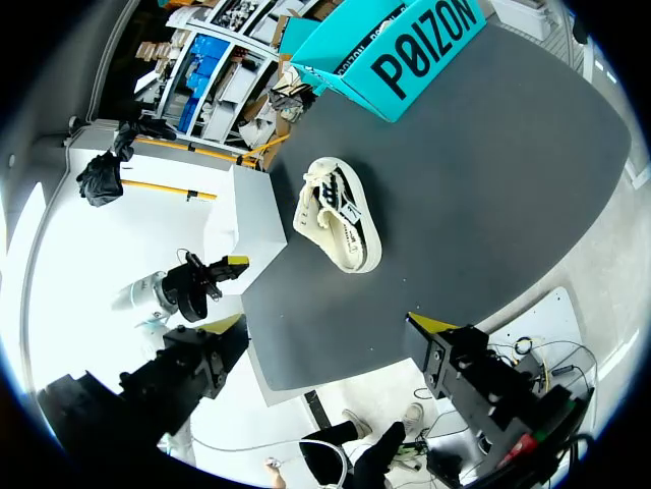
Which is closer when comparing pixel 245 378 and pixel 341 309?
pixel 341 309

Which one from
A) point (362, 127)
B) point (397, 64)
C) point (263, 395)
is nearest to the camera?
point (397, 64)

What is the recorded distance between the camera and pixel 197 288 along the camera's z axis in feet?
1.122

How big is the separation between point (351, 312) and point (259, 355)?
1.539 feet

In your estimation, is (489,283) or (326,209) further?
(326,209)

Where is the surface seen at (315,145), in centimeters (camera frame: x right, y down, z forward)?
(-3.1, -26.0, 53.0)

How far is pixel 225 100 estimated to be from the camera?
5.273 feet

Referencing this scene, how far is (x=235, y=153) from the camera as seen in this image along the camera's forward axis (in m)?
2.299

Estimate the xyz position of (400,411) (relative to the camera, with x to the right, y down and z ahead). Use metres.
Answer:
(0.461, 1.063, 0.986)

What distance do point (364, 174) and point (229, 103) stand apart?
7.489 ft

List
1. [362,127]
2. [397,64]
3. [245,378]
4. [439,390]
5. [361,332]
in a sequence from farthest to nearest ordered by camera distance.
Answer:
[245,378], [362,127], [361,332], [397,64], [439,390]

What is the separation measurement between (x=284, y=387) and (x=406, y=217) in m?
0.600

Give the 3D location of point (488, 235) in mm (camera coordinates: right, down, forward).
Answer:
(225, -10, 237)

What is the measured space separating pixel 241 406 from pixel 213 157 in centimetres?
244.6

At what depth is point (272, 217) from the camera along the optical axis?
0.593 m

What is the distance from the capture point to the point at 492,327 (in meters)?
0.659

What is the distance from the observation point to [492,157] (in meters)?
0.229

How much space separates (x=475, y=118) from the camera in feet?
0.796

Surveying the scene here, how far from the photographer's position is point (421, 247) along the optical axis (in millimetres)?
314

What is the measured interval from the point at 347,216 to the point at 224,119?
2.243 m

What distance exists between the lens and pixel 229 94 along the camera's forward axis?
1563 mm

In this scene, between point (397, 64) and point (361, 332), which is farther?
point (361, 332)

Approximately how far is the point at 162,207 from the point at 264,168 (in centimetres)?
123.6
